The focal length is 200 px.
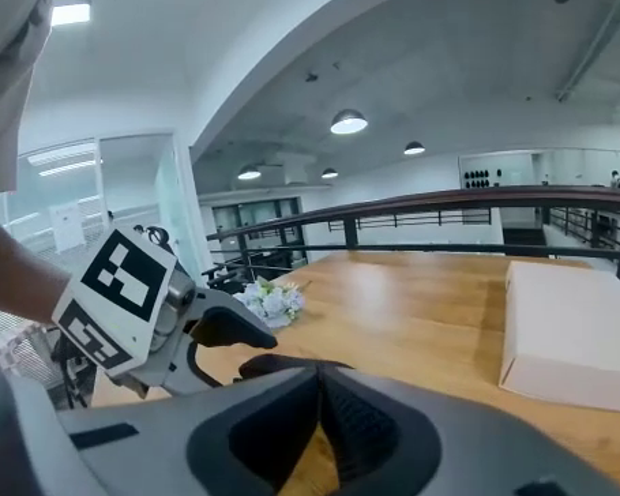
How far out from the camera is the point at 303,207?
19.649 ft

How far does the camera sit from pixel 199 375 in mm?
145

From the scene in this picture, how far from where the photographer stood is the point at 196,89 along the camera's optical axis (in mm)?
1860

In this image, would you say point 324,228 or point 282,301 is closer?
point 282,301

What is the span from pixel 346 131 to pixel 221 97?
171.6 centimetres

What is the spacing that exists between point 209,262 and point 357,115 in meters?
2.623

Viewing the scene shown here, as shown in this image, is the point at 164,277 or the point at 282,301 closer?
the point at 164,277

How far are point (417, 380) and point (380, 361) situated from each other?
0.060 metres

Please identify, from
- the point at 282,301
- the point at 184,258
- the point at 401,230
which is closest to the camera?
the point at 282,301

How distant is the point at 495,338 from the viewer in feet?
0.745

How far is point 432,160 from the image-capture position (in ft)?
14.926

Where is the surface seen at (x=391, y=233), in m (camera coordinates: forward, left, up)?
(5.495, -2.272, 0.420)

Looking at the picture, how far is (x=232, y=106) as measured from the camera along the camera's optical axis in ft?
5.371

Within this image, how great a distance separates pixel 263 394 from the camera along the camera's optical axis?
0.068 meters

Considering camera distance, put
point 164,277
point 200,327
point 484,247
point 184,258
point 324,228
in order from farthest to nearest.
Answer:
point 324,228 → point 184,258 → point 484,247 → point 200,327 → point 164,277

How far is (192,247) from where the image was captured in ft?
7.313

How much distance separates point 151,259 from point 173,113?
2791 millimetres

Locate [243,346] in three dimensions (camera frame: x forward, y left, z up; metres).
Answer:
(0.356, 0.129, -0.186)

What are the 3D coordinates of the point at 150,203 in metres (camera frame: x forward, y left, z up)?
(2.664, 2.387, 0.698)

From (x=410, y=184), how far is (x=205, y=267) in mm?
5070

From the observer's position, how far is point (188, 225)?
86.11 inches

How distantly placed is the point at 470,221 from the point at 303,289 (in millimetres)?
5393

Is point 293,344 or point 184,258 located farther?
point 184,258
